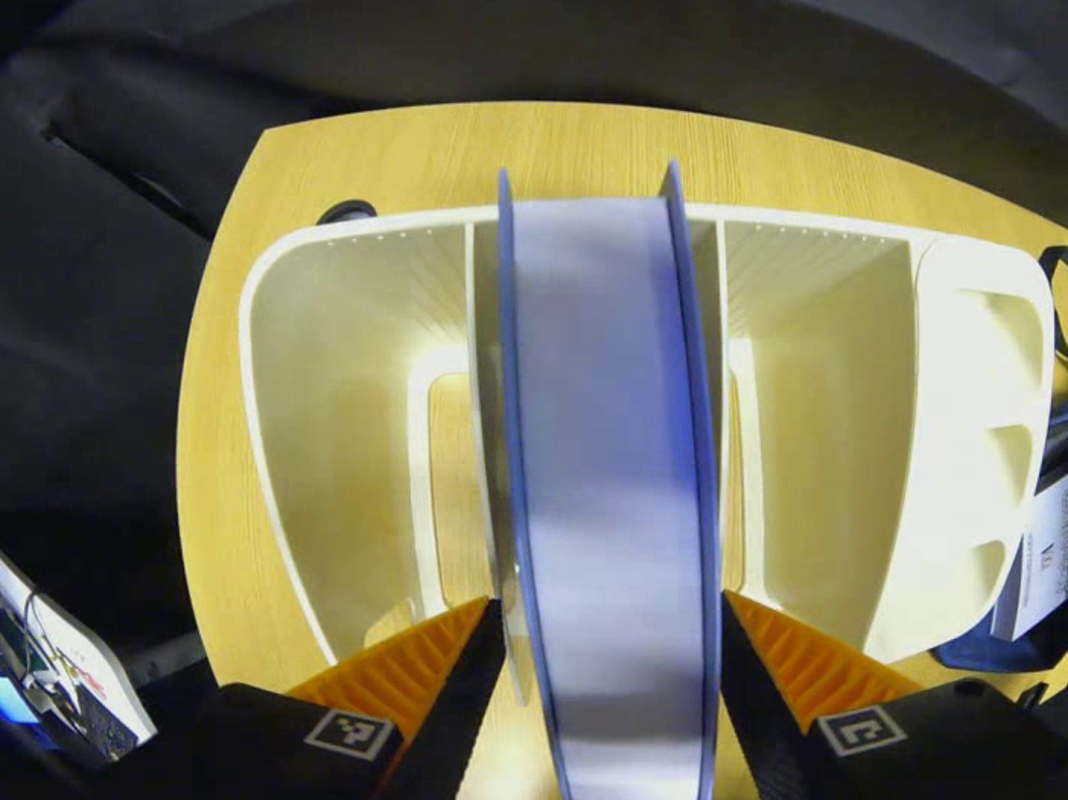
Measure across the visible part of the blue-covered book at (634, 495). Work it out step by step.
True size ≈ 5.1 cm
Edge pixels: (506, 503), (716, 491)
Apparent size = √((716 - 506)² + (503 - 491)²) = 210 px
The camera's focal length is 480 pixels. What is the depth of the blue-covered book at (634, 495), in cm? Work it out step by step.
Distance from the camera = focal length · true size / apparent size = 480 · 5.1 / 210 = 11.7 cm
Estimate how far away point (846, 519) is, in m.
0.208
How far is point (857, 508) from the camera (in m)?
0.198
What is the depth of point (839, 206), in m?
0.352
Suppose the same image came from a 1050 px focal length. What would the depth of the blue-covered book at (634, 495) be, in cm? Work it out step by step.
Distance from the camera = focal length · true size / apparent size = 1050 · 5.1 / 210 = 25.5 cm
